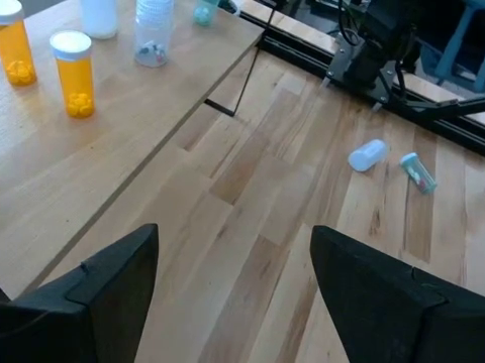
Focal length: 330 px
1. Please report the distance between the lens and the small yellow bottle seen at [71, 43]. (in metres)
0.217 meters.
2. Please report the distance between the lens and the white bottle seen at [100, 15]. (in metres)
0.313 meters.
3. Any idea how wide the small yellow bottle seen at [71, 43] is, in metres?
0.022 meters.
